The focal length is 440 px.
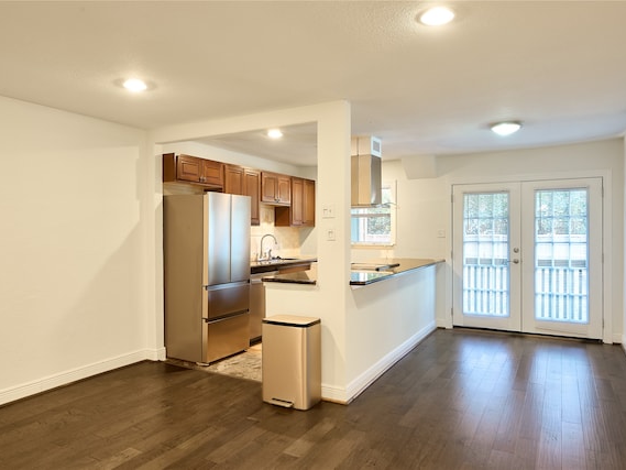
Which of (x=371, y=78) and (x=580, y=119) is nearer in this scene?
(x=371, y=78)

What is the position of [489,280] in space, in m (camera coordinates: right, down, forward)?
(2.30, 0.59, 5.82)

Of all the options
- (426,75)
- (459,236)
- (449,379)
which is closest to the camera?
(426,75)

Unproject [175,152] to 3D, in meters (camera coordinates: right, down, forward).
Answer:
(-1.48, -0.89, 4.80)

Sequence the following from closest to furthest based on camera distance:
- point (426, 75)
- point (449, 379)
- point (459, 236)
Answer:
point (426, 75)
point (449, 379)
point (459, 236)

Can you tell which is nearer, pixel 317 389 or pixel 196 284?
pixel 317 389

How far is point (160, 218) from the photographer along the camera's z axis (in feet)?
15.1

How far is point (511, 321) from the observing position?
571cm

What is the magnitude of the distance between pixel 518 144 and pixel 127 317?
4.82 meters

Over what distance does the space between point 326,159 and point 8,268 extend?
8.56ft

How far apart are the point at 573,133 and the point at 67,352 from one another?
542cm

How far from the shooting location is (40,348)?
365 cm

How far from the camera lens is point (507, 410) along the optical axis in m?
3.26

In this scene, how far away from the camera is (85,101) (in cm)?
356

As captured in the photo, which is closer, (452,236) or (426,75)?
(426,75)

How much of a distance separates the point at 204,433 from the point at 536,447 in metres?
2.08

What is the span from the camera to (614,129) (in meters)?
4.53

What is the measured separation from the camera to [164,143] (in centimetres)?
454

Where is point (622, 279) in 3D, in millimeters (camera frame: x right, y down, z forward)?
(3557, 507, 5117)

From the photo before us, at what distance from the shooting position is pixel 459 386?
3762 millimetres

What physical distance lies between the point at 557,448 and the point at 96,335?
3765 millimetres

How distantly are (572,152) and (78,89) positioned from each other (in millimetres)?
5258

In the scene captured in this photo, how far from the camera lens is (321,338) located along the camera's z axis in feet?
11.6
